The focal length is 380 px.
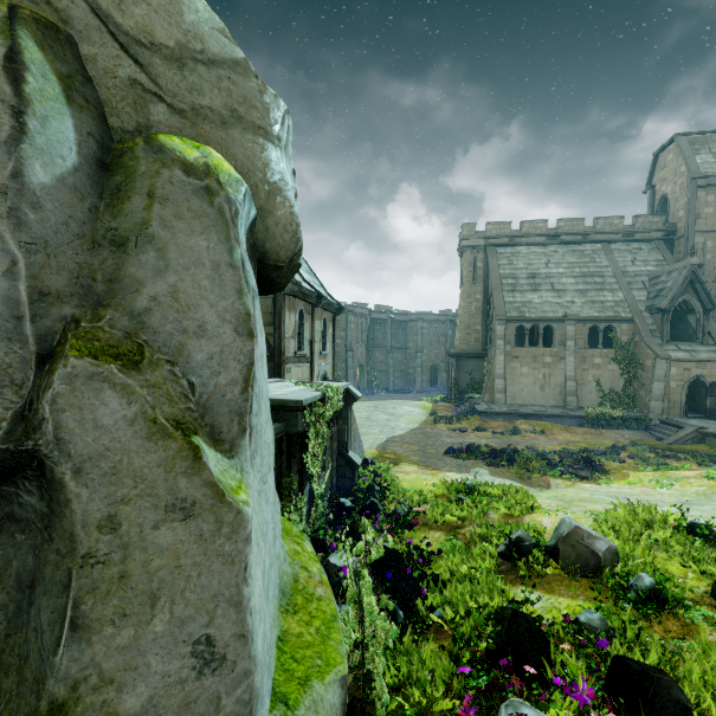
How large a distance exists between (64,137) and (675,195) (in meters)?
43.3

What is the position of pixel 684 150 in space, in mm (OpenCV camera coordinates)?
(26293, -16674, 31349)

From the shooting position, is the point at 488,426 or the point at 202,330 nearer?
the point at 202,330

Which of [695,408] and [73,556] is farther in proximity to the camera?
[695,408]

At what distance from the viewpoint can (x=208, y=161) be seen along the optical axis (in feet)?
10.9

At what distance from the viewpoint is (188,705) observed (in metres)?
2.23

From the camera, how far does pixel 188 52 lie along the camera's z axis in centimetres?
371

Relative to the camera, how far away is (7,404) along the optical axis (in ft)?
7.29

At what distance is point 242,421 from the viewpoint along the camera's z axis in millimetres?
3066

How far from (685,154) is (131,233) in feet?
140

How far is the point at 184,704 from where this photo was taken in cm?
222

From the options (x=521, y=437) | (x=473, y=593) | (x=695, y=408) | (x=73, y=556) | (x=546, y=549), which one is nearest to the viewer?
(x=73, y=556)

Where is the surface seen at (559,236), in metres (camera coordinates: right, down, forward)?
(17.66, -10.70, 33.88)

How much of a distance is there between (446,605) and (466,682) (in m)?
2.03

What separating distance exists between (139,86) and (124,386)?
2.76m

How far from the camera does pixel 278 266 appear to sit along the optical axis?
15.3ft

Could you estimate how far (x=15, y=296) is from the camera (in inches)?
87.9

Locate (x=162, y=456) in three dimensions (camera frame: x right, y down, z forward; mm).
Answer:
(-1267, 637, 2417)

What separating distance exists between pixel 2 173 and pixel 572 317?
1237 inches

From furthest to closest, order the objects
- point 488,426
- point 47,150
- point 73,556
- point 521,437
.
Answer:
point 488,426 → point 521,437 → point 47,150 → point 73,556

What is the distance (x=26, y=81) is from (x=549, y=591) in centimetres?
860

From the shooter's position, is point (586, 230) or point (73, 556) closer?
point (73, 556)

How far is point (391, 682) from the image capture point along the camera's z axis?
4786 mm
